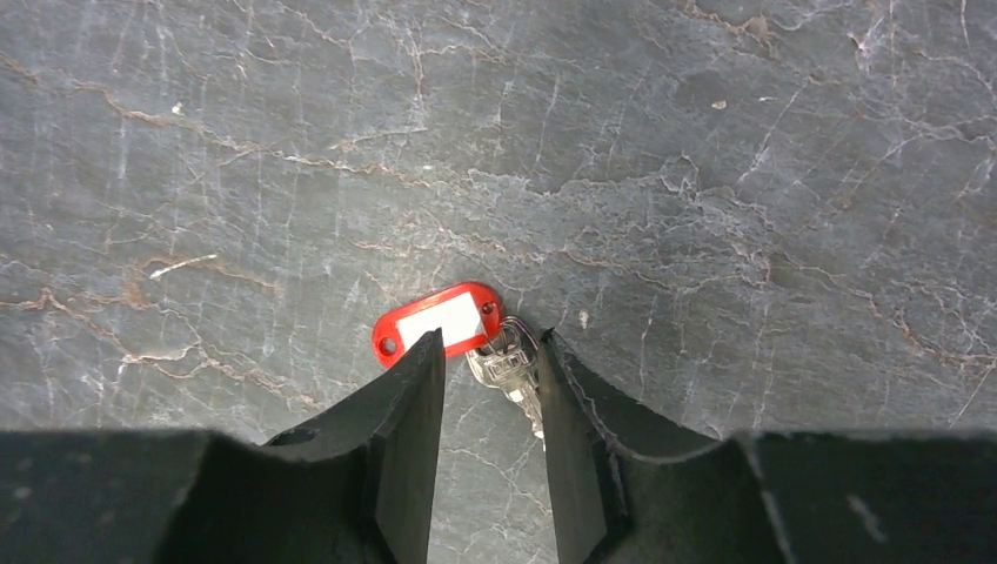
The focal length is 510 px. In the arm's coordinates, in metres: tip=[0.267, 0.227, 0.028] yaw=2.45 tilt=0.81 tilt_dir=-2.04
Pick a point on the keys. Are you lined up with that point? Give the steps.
Keys: pixel (514, 368)
Going straight down, the gripper lands at: (504, 329)
Error right in the image ~ 0.003 m
Error up in the image ~ -0.013 m
Image right, in the arm's axes = (cos(yaw), sin(yaw)) = (cos(2.45), sin(2.45)) = (-0.770, 0.638)
Image up, in the arm's axes = (-sin(yaw), cos(yaw)) = (-0.638, -0.770)
Move = error right * image right + error up * image up = 0.003 * (-0.770, 0.638) + (-0.013) * (-0.638, -0.770) = (0.006, 0.012) m
Goal = tip + move = (0.267, 0.227) + (0.006, 0.012) = (0.273, 0.239) m
Distance to move = sqrt(0.006**2 + 0.012**2) = 0.013 m
Lined up (within 0.02 m)? 0.013 < 0.02, so yes
